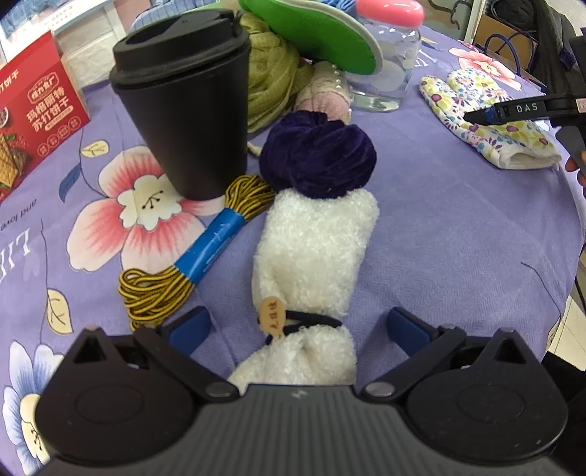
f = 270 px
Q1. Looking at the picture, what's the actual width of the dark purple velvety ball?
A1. My estimate is 7.0 centimetres.

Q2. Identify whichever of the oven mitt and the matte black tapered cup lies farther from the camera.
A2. The oven mitt is farther.

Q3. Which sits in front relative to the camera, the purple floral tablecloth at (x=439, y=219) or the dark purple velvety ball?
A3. The dark purple velvety ball is the nearer one.

